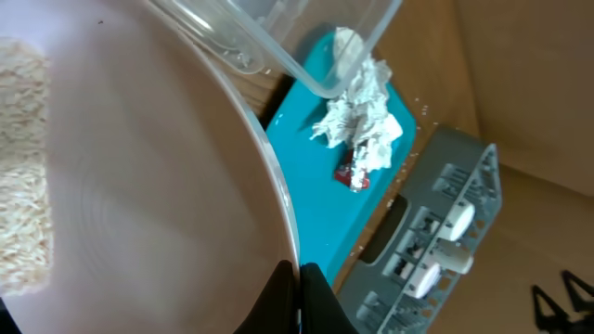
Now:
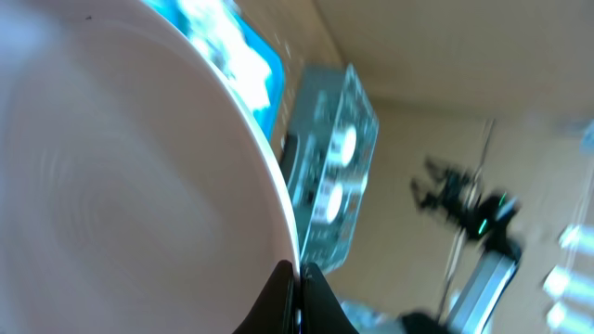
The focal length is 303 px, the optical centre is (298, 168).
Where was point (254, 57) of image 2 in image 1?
[391, 119]
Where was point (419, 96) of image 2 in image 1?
[569, 182]
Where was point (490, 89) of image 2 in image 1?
out of view
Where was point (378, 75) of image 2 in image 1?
[518, 148]
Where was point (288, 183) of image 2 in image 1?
[382, 250]
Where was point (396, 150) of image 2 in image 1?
[518, 235]
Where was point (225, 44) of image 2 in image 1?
[367, 110]
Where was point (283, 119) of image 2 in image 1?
[398, 180]
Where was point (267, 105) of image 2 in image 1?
[387, 166]
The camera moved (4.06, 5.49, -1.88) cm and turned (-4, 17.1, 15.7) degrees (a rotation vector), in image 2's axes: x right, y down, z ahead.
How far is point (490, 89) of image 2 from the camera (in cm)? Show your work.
Same point in image 1: out of view, so can't triangulate
Depth by eye ~ 86.3 cm
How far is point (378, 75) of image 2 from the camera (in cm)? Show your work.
Same point in image 1: (518, 148)
Lens distortion: small
Corrected for the turn = (518, 148) rotated by (4, -17.1, -15.7) degrees = (390, 91)
Parallax in y = 91 - 75 = 16 px
Pixels from centre = 91 - 168 = -77 px
Depth = (focal length * move down - pixels from centre * move ahead) / parallax = (303 * 5.49 - (-77) * (-1.88)) / 16 = (1663.47 - 144.76) / 16 = 1518.71 / 16 = 94.9 cm
